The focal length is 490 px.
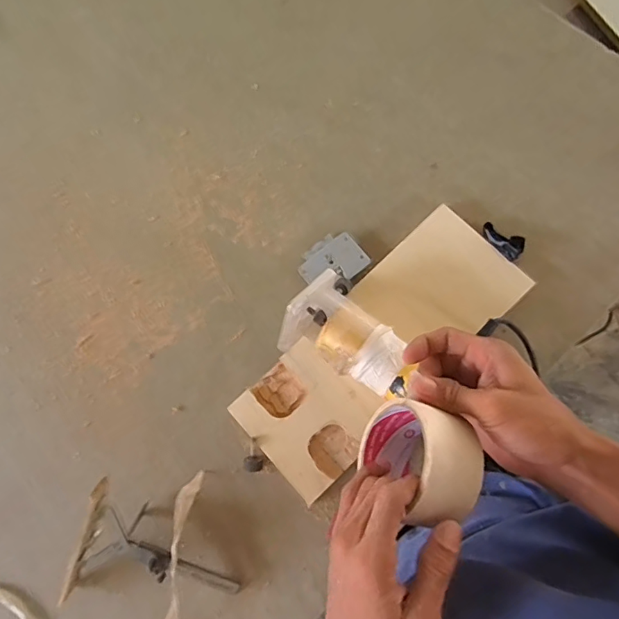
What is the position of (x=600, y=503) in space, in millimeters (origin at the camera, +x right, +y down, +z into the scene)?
(208, 139, 351)

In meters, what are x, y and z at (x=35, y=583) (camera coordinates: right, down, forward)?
(-0.327, 0.327, 0.585)

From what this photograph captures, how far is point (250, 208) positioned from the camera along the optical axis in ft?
2.198

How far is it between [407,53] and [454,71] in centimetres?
7.1

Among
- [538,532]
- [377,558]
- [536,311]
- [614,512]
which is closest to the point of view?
[377,558]

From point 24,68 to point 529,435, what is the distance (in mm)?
869

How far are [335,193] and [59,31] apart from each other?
52.2 cm

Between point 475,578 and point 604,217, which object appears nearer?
point 475,578

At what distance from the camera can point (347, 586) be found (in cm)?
32.2

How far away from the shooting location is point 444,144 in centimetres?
66.2

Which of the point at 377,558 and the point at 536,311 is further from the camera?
the point at 536,311

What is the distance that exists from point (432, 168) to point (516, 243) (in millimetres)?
149

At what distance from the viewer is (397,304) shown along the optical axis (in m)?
0.605

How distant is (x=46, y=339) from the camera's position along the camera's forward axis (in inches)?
26.01

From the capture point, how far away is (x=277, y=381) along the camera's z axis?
0.609m

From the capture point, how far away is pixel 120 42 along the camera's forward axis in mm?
745

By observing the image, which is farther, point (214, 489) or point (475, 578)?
point (214, 489)

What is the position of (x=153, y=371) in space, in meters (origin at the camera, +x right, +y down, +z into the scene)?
(-0.203, 0.081, 0.639)

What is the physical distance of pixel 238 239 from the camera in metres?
0.662

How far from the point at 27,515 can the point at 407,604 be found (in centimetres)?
51.2

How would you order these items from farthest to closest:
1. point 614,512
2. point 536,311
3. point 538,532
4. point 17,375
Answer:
point 17,375 → point 536,311 → point 538,532 → point 614,512

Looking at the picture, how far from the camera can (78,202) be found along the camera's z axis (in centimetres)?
70.6

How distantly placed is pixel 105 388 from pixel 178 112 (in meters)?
0.402
